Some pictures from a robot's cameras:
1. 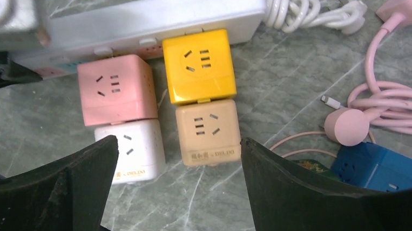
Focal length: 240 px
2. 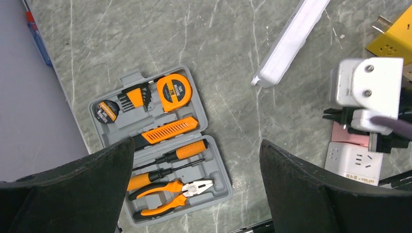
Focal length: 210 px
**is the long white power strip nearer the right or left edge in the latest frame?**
right

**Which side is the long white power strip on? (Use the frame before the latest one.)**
left

